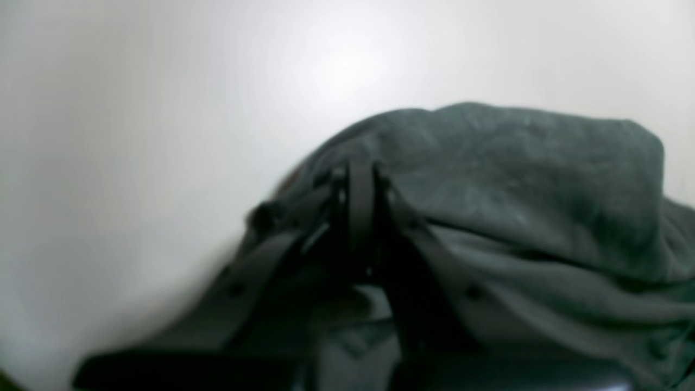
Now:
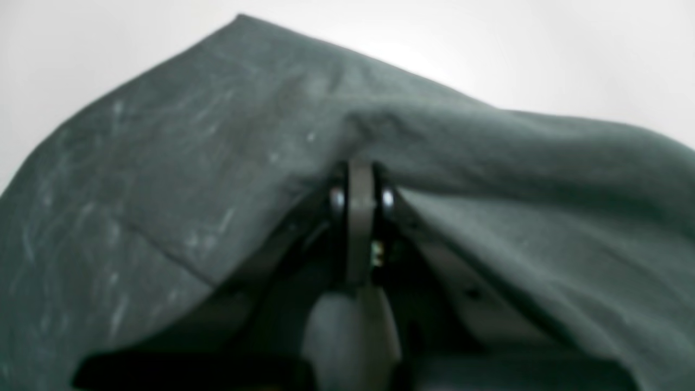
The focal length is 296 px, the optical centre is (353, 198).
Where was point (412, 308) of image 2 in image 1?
on the gripper
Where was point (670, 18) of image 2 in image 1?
out of view
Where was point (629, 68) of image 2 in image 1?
out of view
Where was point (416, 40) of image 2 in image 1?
out of view
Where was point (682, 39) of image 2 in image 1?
out of view
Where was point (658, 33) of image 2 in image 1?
out of view
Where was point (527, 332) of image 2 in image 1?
on the gripper
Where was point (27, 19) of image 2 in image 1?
out of view
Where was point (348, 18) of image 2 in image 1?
out of view
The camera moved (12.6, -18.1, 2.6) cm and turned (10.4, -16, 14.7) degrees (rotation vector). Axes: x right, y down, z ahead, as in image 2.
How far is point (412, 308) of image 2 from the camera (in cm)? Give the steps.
Same point in image 1: it moves with the camera, so can't triangulate
Depth by eye: about 7.9 cm
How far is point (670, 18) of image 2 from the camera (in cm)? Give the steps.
Same point in image 1: out of view, so can't triangulate
Depth by eye: about 15.2 cm
